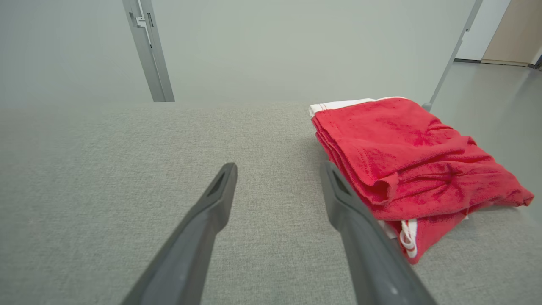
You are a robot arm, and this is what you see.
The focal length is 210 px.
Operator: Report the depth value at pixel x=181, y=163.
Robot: 25.2 cm
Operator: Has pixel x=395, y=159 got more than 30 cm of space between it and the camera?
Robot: No
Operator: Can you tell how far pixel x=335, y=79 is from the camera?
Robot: 71.9 cm
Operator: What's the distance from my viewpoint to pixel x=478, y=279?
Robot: 16.7 cm
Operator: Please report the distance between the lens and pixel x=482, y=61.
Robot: 264.5 cm
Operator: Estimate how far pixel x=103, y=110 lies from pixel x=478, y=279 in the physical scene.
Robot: 54.6 cm
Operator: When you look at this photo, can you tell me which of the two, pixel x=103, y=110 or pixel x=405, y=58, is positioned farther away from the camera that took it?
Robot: Pixel x=405, y=58
